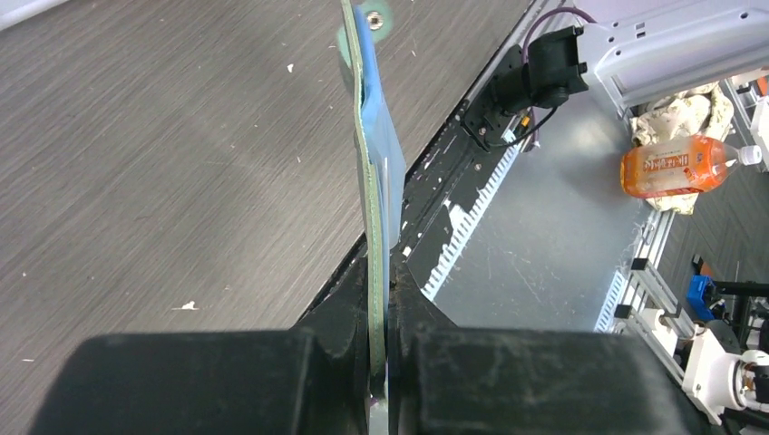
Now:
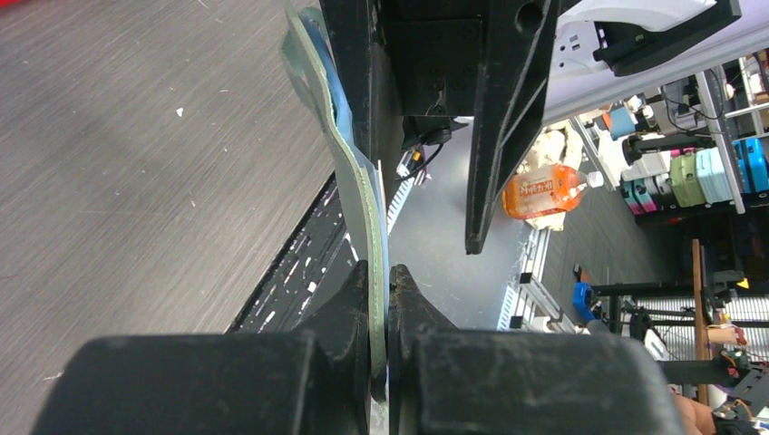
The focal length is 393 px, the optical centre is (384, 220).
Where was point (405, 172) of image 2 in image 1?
[512, 138]
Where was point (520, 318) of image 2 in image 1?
[628, 308]
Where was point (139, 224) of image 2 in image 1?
[250, 176]
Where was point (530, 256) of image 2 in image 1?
[646, 240]
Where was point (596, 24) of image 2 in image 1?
out of view
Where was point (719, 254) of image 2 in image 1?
out of view
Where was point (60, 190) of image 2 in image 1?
[186, 141]
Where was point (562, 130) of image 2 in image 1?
[708, 94]
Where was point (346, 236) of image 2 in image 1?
[444, 202]
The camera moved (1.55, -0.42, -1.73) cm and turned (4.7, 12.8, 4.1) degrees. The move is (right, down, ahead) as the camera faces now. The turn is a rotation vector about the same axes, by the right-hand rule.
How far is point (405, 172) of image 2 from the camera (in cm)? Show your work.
Match in image 1: (512, 138)
Lens distortion: small
Corrected for the turn = (512, 138) rotated by (-4.7, -12.8, -4.1) degrees = (414, 169)
Disparity in x = 414 − 405 = 9 px, too small to triangulate
Depth by eye ≈ 68.8 cm
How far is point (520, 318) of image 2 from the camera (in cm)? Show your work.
Match in image 1: (628, 308)
Lens distortion: small
Corrected for the turn = (628, 308) rotated by (-4.7, -12.8, -4.1) degrees = (529, 318)
Disparity in x = 529 − 520 = 9 px, too small to triangulate
Depth by eye ≈ 83.3 cm
